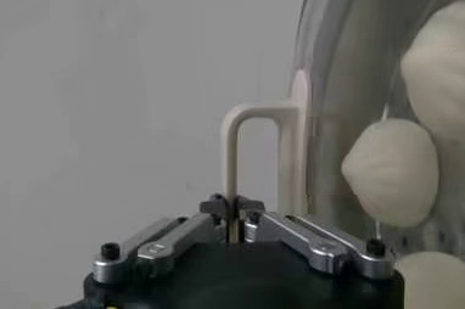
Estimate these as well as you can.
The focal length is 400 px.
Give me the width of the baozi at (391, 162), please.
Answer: 6.4 centimetres
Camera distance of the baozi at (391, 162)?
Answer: 27.0 centimetres
